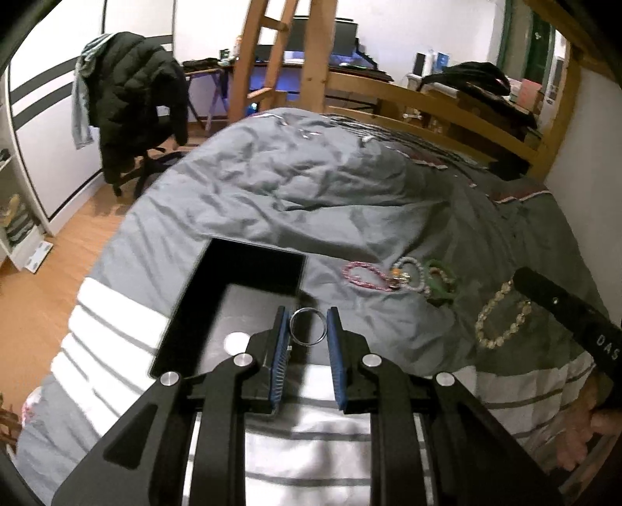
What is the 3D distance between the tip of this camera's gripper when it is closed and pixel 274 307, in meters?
0.17

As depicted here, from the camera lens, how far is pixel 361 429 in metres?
0.20

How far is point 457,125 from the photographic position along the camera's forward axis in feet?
2.53

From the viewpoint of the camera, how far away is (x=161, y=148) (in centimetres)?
120.3

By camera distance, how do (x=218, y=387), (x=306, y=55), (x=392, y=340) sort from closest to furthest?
(x=218, y=387)
(x=392, y=340)
(x=306, y=55)

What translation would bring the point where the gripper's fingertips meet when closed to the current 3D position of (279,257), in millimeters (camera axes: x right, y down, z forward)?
(-33, -37, 144)

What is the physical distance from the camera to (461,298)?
0.32 m

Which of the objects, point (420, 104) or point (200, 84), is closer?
point (420, 104)

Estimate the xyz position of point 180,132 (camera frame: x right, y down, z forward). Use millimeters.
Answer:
(-764, -755, 1139)

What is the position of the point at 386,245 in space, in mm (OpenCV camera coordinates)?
(121, -20, 357)

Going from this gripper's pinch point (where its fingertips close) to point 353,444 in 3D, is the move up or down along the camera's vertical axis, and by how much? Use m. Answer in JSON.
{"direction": "down", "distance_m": 0.154}

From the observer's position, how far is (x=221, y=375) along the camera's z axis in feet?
0.23

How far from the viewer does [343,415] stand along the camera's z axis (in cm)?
21.1

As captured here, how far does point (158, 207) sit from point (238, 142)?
208mm

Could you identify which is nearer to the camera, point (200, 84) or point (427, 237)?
point (427, 237)

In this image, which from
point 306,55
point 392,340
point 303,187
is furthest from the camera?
point 306,55

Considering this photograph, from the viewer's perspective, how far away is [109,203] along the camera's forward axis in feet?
4.02

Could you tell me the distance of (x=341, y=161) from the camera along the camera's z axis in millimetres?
388

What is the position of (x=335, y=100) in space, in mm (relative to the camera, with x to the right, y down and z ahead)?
(237, -1381, 1751)

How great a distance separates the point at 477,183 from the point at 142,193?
5.615 ft

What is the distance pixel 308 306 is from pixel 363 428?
0.17 metres

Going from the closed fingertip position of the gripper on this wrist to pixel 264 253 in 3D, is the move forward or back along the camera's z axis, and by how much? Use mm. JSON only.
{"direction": "forward", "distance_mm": 144}

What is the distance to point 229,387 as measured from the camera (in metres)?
0.07

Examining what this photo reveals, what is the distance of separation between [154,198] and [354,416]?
461 mm

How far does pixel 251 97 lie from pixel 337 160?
44.7 cm

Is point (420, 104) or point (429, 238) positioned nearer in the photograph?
point (429, 238)

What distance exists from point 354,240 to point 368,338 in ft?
0.47
